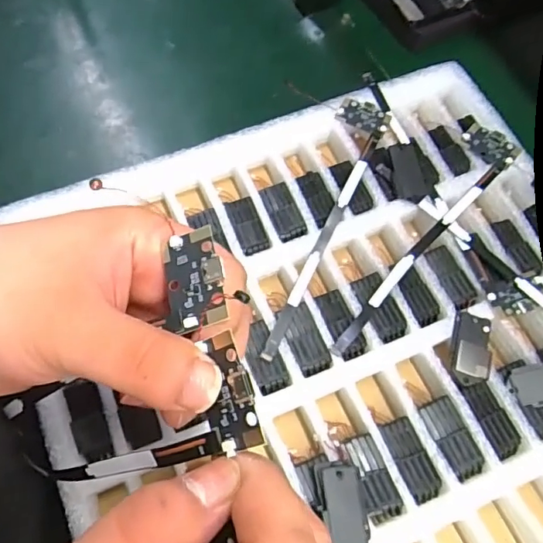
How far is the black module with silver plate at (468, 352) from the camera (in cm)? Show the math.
Edges: (464, 309), (464, 385)
Actual span ≈ 4.2 cm
Span in the image = 385 − 309 = 76 px
Focal length ≈ 510 px
Distance = focal length × actual span / span in the image = 510 × 4.2 / 76 = 28.2 cm
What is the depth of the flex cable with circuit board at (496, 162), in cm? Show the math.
Edges: (513, 146), (332, 351)
Actual span ≈ 16.7 cm
Span in the image = √((513 − 332)² + (351 − 146)²) = 273 px
Distance = focal length × actual span / span in the image = 510 × 16.7 / 273 = 31.2 cm
